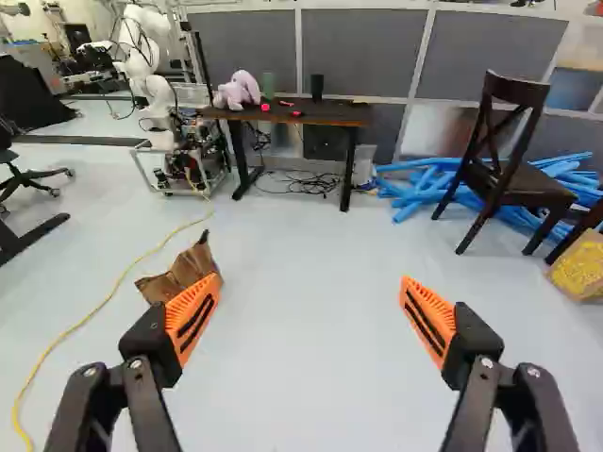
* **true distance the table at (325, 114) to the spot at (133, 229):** 1.5 meters
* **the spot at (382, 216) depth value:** 1.6 meters
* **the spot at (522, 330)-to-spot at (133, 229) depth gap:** 0.7 meters
